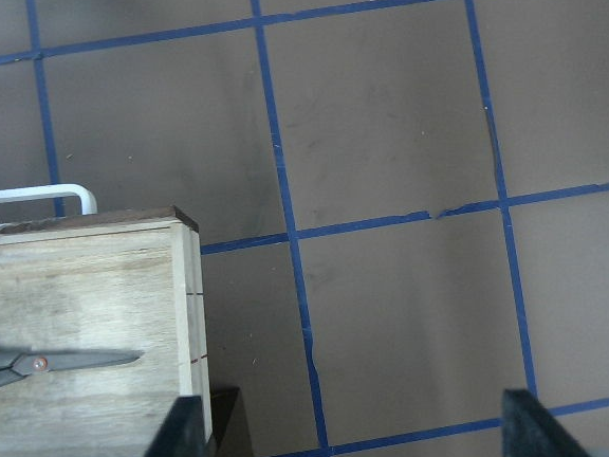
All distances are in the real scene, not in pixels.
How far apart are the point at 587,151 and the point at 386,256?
10.08 inches

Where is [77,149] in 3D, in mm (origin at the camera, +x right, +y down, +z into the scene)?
(-245, -85, 534)

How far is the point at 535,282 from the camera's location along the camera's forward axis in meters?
0.544

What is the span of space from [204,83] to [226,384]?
0.329 meters

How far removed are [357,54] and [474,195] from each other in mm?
202

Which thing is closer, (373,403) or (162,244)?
(162,244)

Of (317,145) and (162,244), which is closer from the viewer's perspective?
(162,244)

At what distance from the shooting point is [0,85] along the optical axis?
1.745ft

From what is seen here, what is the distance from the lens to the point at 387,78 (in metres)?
0.541

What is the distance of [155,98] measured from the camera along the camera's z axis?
535mm

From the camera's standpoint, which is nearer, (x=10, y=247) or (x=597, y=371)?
(x=10, y=247)

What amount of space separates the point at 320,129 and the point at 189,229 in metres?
0.200

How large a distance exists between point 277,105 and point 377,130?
114 millimetres

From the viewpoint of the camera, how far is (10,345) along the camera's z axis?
0.422 m

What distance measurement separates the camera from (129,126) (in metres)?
0.535

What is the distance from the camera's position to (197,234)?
1.452 ft

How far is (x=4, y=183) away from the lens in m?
0.532

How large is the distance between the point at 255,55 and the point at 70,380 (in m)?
0.369

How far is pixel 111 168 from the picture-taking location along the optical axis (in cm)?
53.4

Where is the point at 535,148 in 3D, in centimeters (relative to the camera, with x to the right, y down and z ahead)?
(25.8, -8.9, 54.4)

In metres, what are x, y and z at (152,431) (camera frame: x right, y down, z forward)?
(-0.126, 0.169, 0.411)
